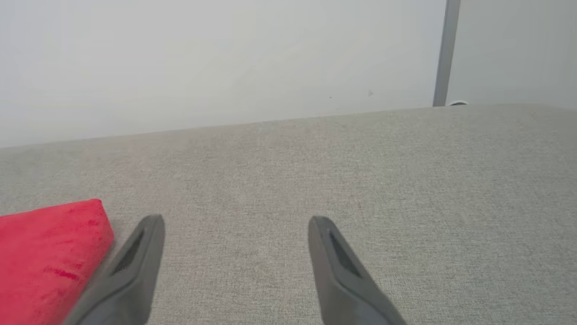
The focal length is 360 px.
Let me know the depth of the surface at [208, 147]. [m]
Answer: Around 0.411 meters.
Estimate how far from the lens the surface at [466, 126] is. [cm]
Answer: Around 41.0 centimeters.
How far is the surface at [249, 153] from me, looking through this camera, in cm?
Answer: Around 39.1 centimeters.
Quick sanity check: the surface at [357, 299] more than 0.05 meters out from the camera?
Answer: Yes.
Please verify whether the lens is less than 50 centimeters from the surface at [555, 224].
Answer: Yes.
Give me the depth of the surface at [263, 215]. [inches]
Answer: Around 12.0 inches.
